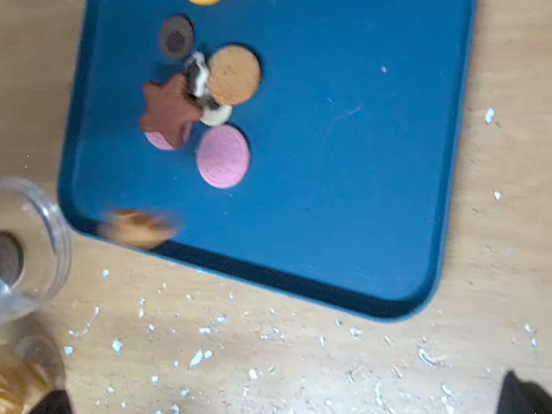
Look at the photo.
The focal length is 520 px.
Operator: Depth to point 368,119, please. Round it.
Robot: 13 inches
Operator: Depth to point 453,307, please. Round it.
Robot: 13 inches
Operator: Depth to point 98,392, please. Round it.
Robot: 17 inches
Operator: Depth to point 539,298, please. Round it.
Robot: 12 inches
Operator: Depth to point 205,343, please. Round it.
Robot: 16 inches
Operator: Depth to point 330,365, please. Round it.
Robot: 14 inches
